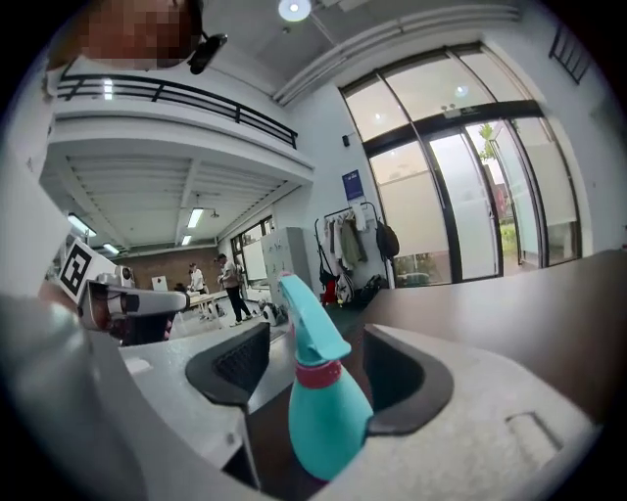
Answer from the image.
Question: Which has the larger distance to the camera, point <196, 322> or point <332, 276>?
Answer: Point <196, 322> is farther.

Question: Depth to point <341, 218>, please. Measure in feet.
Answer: I'd estimate 6.7 ft.

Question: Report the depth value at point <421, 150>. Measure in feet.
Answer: I'd estimate 5.5 ft.

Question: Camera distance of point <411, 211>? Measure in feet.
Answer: It's 6.4 ft away.

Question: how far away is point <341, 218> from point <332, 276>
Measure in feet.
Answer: Estimated: 3.0 ft.

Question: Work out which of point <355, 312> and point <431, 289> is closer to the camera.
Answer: That would be point <431, 289>.

